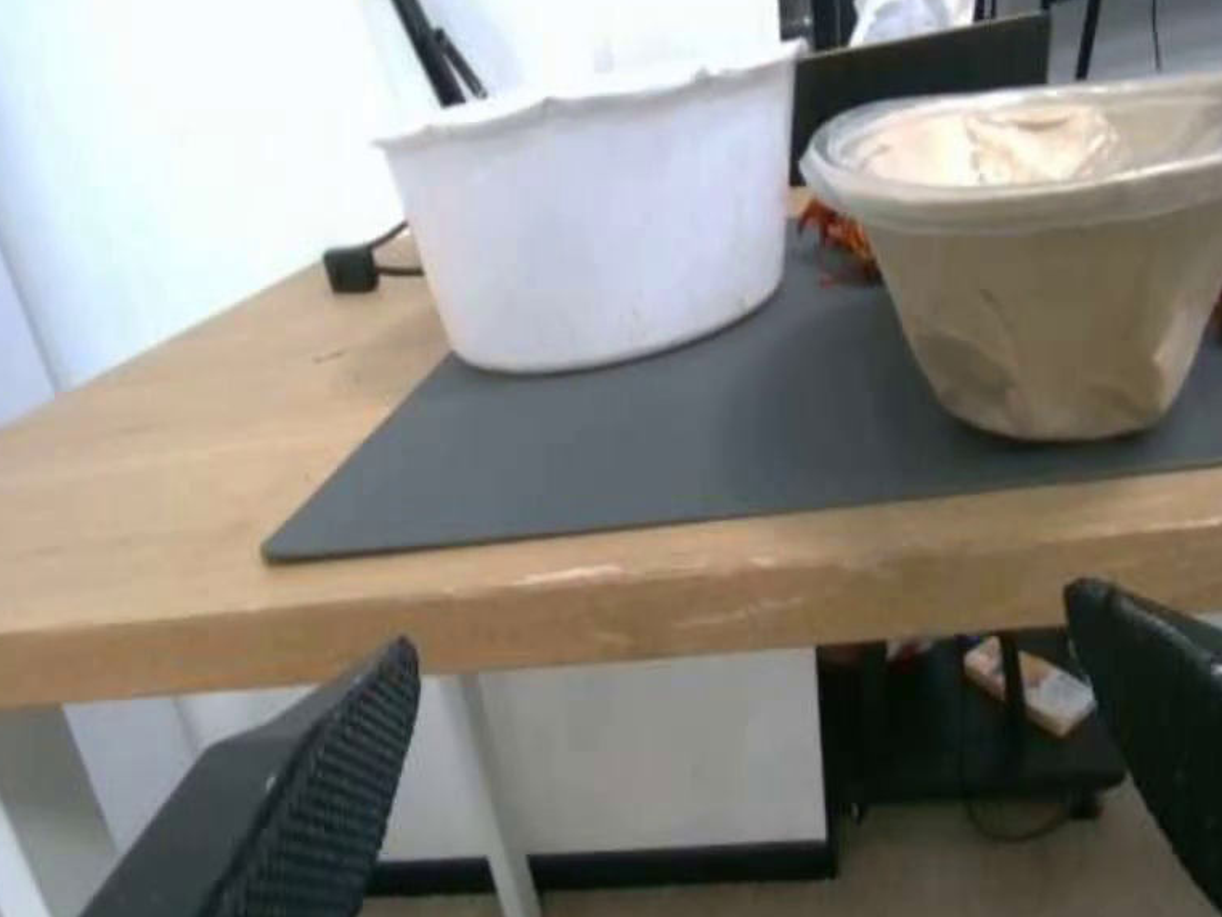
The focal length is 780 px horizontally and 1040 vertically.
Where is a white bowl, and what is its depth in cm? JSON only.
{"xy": [599, 224], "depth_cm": 32.9}
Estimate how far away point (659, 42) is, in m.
0.72
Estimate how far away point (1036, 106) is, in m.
0.32
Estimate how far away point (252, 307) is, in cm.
64.4
